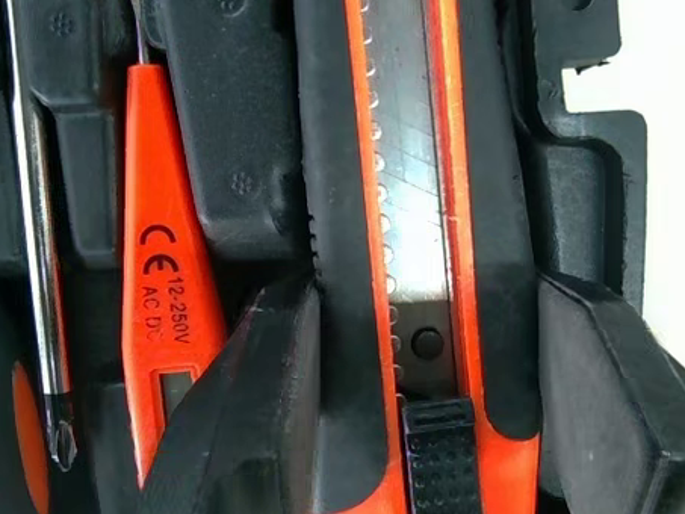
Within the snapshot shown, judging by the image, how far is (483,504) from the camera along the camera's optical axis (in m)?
0.099

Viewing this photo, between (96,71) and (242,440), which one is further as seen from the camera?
(96,71)

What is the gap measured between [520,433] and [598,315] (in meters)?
0.026

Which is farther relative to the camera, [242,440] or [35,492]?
[35,492]

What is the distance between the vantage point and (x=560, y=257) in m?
0.095

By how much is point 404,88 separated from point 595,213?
0.037 metres

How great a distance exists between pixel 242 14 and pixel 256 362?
0.054 metres

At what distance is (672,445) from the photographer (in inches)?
2.32

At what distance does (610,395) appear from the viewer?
7.1cm

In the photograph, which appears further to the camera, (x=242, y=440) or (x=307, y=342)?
(x=307, y=342)

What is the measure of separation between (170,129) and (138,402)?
0.150 ft

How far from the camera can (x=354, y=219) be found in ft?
0.309

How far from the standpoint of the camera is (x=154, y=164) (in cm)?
9.9

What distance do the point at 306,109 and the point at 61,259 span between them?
0.051 metres

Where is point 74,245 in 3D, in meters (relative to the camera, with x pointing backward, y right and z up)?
(-0.104, -0.045, 0.002)

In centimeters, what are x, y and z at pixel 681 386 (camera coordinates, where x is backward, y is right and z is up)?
(-6.6, 3.9, -1.5)

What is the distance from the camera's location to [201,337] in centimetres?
10.0

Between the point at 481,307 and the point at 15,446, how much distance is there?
0.275 ft

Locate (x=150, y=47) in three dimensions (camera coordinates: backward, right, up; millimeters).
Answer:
(-99, -31, 34)

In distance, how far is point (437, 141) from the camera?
3.74 inches

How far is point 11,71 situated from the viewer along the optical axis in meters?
0.099
